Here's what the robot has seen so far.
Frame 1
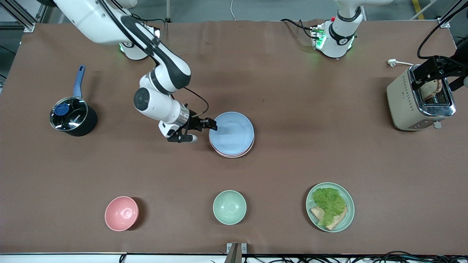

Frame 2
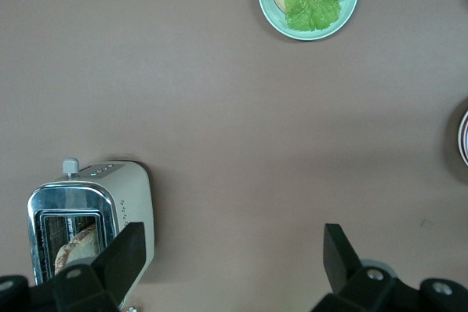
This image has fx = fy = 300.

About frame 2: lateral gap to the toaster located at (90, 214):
261 millimeters to the left.
